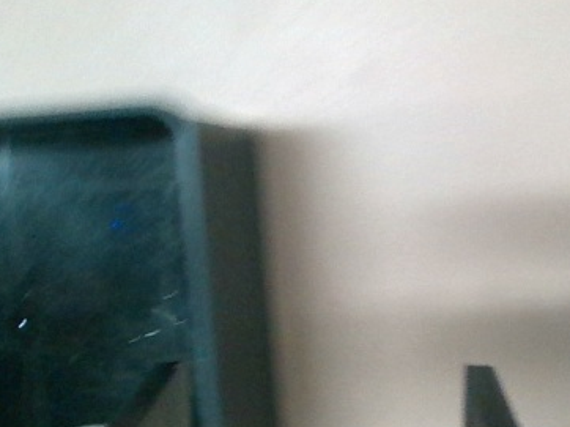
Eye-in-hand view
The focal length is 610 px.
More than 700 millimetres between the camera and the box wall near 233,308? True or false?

False.

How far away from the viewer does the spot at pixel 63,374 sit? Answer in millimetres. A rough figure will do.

376 millimetres.

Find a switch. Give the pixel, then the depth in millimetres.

No switch in view.

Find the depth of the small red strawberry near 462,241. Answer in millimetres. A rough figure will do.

Not found.

